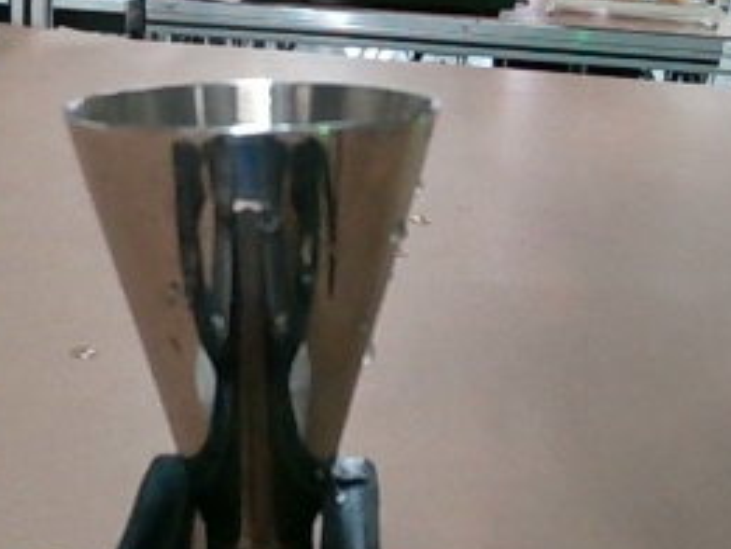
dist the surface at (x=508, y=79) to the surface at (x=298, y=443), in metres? About 1.076 m apart.
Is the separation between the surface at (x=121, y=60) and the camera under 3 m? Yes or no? yes
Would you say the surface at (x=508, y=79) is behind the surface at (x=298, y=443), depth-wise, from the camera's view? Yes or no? yes
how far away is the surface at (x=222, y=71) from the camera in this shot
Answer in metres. Estimated at 1.090 m.
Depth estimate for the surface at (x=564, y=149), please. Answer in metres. The depth is 0.851 m.
